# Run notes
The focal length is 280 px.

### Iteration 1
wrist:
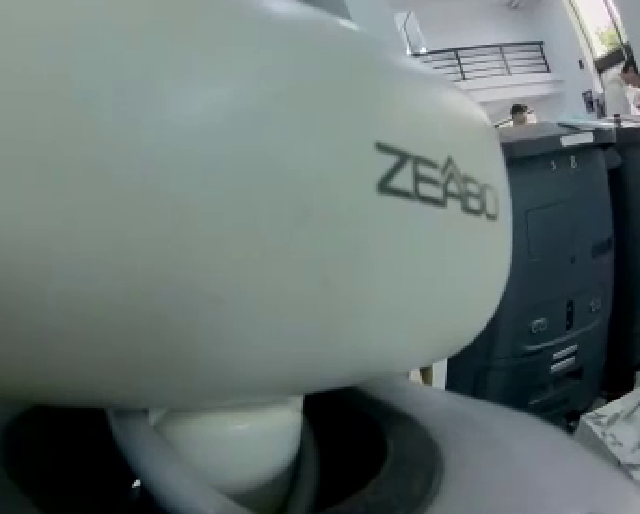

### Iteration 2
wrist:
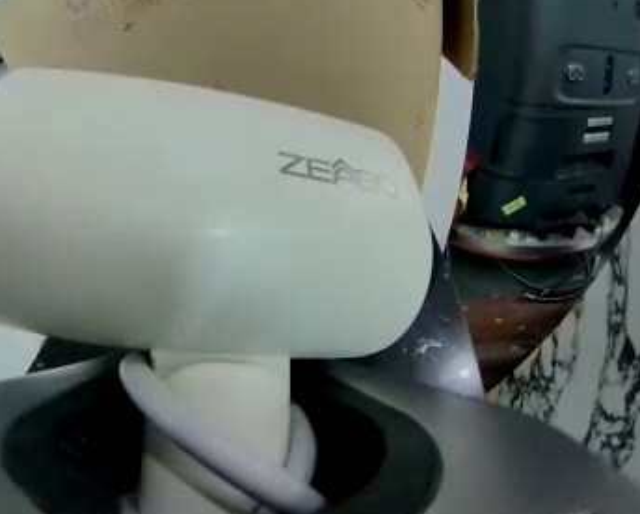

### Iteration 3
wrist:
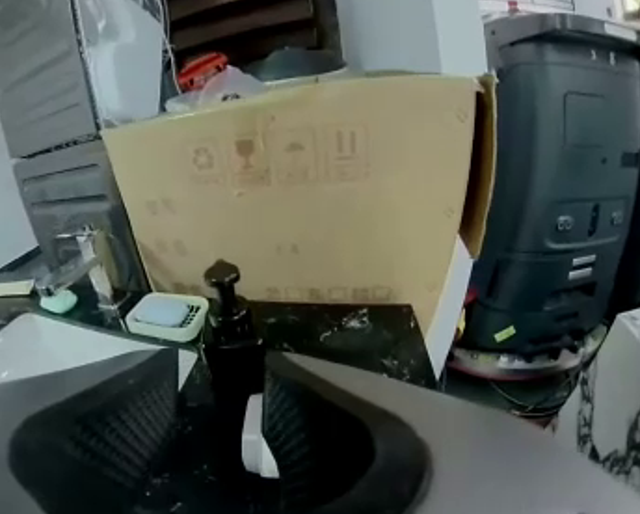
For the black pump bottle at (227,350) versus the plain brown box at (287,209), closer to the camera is the black pump bottle.
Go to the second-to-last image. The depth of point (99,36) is 17.3 cm.
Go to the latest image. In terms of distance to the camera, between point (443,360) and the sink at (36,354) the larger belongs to point (443,360).
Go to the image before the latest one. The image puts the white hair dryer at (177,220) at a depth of 5.1 cm.
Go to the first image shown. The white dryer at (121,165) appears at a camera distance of 2.8 cm.
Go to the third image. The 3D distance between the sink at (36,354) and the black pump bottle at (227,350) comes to 36.2 cm.
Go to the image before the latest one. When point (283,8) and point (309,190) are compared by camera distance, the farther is point (283,8).
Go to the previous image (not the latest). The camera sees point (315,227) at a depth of 6.6 cm.
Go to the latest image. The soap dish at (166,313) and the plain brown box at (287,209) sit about 24.5 cm from each other.
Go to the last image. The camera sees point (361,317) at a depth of 42.4 cm.
